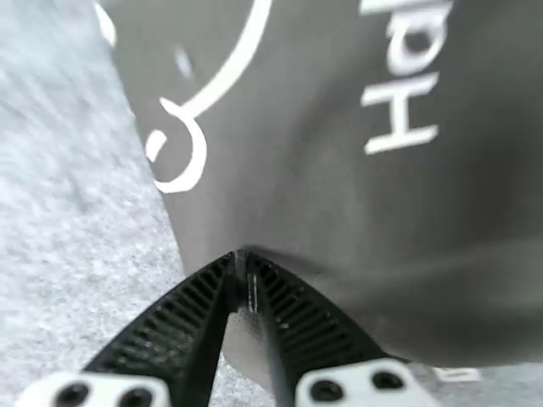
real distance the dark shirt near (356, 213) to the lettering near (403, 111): 3 centimeters.
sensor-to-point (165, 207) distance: 14 centimeters.
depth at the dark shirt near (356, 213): 13 centimeters.
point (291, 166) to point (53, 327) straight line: 13 centimeters.
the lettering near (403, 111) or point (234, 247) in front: The lettering near (403, 111).
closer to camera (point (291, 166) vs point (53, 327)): Point (291, 166).
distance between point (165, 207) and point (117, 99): 4 centimeters.
